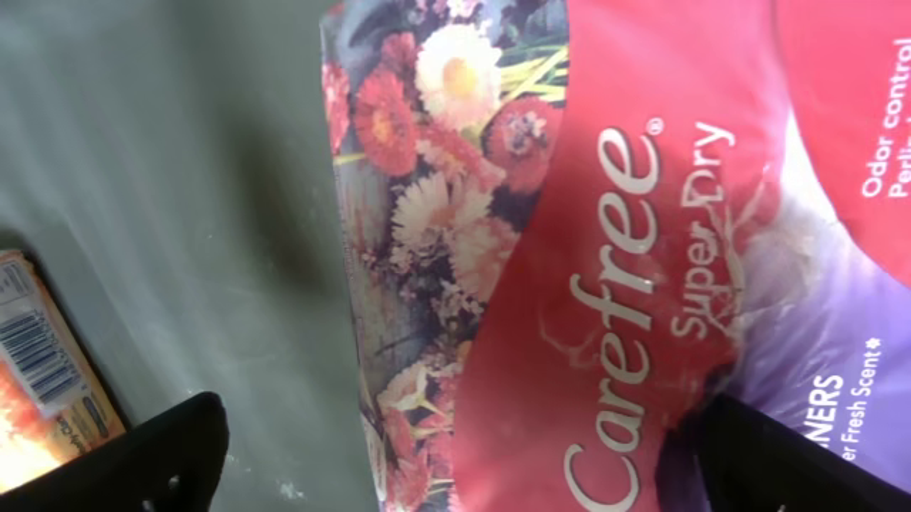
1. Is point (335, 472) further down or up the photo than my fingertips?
down
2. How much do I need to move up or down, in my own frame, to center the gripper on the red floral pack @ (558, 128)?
5.8 cm up
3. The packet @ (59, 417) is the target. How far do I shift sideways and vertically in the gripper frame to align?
12.0 cm to the left, 3.2 cm down
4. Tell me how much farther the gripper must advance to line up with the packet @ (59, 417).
~3.2 cm
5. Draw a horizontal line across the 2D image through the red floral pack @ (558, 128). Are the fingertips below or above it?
below
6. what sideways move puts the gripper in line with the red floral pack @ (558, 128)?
1.7 cm to the right
